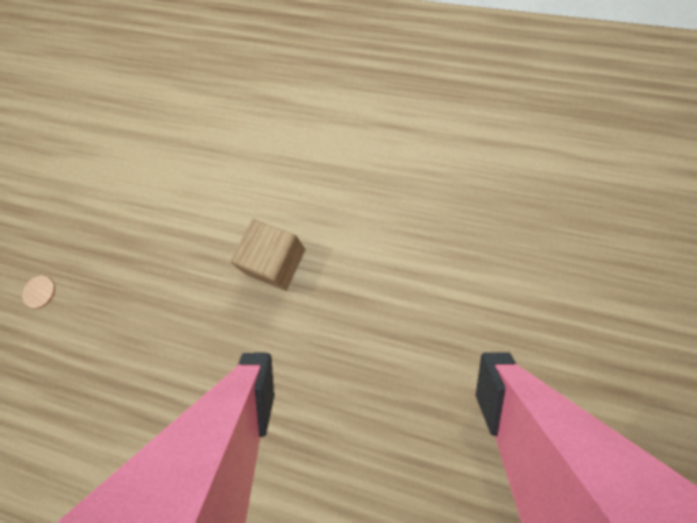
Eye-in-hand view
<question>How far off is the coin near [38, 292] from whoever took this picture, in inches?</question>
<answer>Its depth is about 11.9 inches.</answer>
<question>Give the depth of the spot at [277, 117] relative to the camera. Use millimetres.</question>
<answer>Approximately 320 millimetres.</answer>
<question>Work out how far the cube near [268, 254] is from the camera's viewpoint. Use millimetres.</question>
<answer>Looks like 259 millimetres.</answer>
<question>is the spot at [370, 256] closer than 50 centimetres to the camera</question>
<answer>Yes</answer>
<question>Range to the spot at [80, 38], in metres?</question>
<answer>0.367 metres, roughly.</answer>
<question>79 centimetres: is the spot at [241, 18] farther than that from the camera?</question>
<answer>No</answer>
